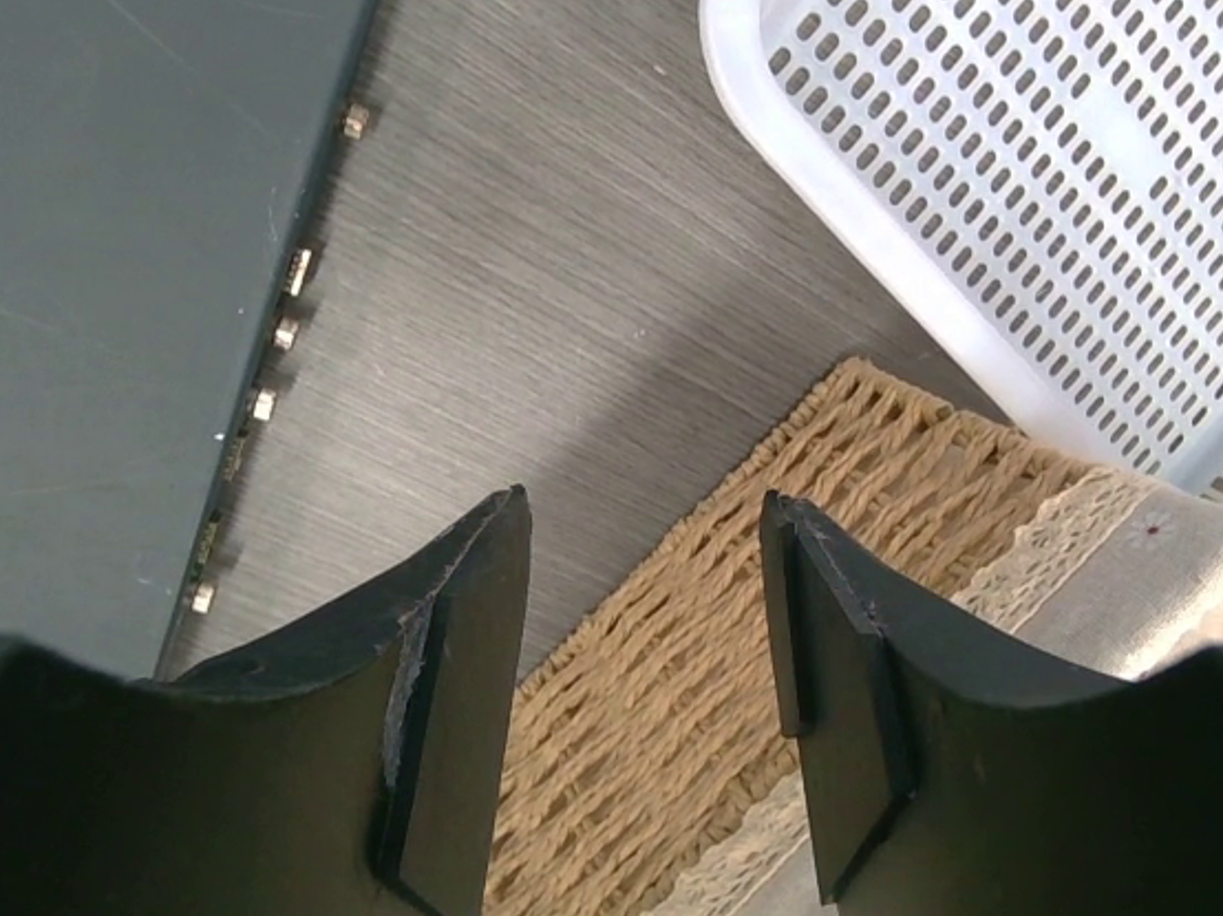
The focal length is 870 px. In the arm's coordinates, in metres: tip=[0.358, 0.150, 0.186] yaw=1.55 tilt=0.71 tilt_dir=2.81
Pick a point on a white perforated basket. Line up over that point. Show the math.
White perforated basket: at (1071, 104)
Going straight down, the gripper lands at: (539, 364)
Error right in the picture: about 0.206 m
Error up in the picture: about 0.096 m
Picture right, in the arm's axes = (cos(yaw), sin(yaw)) = (cos(1.55), sin(1.55)) = (0.021, 1.000)
Picture up, in the arm's axes = (-sin(yaw), cos(yaw)) = (-1.000, 0.021)
Move = error right * picture right + error up * picture up = 0.206 * (0.021, 1.000) + 0.096 * (-1.000, 0.021) = (-0.092, 0.208) m
Target = tip + move = (0.358, 0.150) + (-0.092, 0.208) = (0.266, 0.358) m
Length of the move = sqrt((-0.092)^2 + 0.208^2) = 0.227 m
Lined up already (within 0.02 m)? 0.227 >= 0.02, so no
